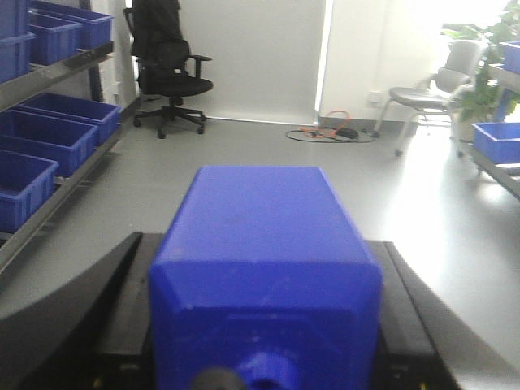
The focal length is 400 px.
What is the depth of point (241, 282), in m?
0.073
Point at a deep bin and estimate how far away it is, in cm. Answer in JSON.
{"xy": [62, 134], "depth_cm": 219.5}
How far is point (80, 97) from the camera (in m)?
2.700
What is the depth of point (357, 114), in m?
3.658
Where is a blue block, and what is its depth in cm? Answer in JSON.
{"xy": [266, 278], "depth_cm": 7.4}
